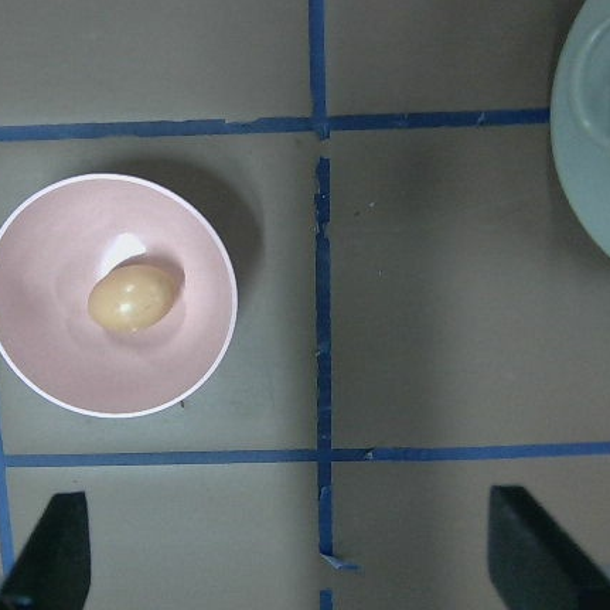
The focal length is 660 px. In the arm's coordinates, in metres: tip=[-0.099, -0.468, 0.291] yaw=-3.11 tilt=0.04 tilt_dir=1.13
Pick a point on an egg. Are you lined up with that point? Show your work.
Egg: at (136, 295)
Going straight down, the gripper lands at: (261, 292)
Gap right in the picture ~ -0.080 m
Gap up in the picture ~ 0.008 m
Picture right, in the arm's axes = (cos(yaw), sin(yaw)) = (cos(-3.11), sin(-3.11)) = (-1.000, -0.032)
Picture up, in the arm's axes = (-sin(yaw), cos(yaw)) = (0.032, -1.000)
Move = gap right * picture right + gap up * picture up = -0.080 * (-1.000, -0.032) + 0.008 * (0.032, -1.000) = (0.080, -0.005) m
Goal = tip + move = (-0.099, -0.468) + (0.080, -0.005) = (-0.019, -0.473) m
Length of the move = sqrt(0.080**2 + (-0.005)**2) = 0.080 m
Lined up (within 0.02 m)? 0.080 >= 0.02, so no
